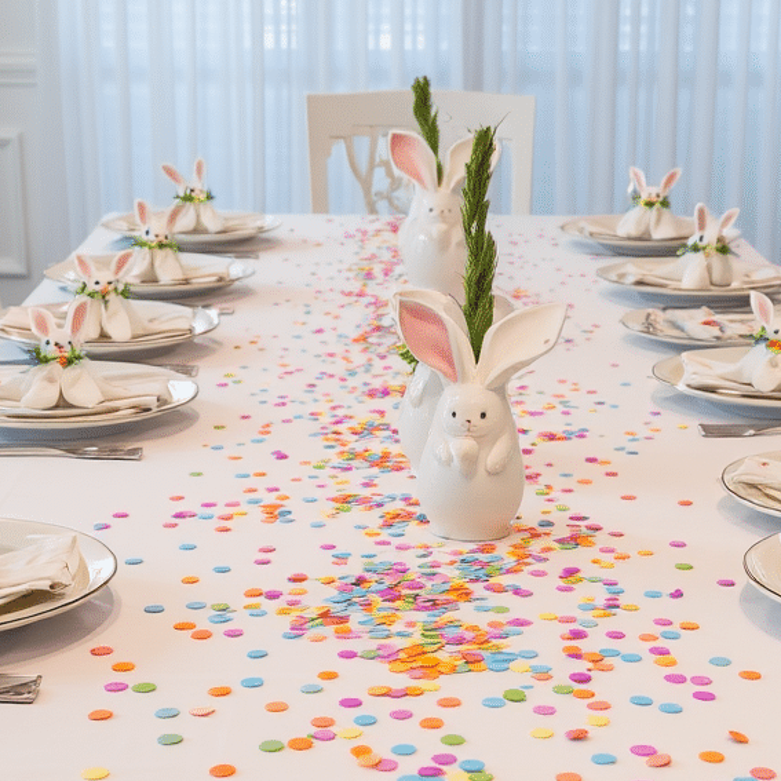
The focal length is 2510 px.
What would a ruler say the bunny figurine at x=474, y=413 is, lengthwise? Answer in a sentence.

Measured along its longest side, the bunny figurine at x=474, y=413 is about 18 cm.

Give the 3D distance separating the silver knife at x=39, y=449 and the bunny figurine at x=474, y=413. Reply in plain English.

Straight-line distance, the silver knife at x=39, y=449 to the bunny figurine at x=474, y=413: 50 cm.

Give me the depth of the silver knife at x=39, y=449. Answer in a sentence.

The camera's distance to the silver knife at x=39, y=449 comes out to 236 cm.

Report the depth value at the bunny figurine at x=474, y=413. Answer in a sentence.

The distance from the camera to the bunny figurine at x=474, y=413 is 207 cm.

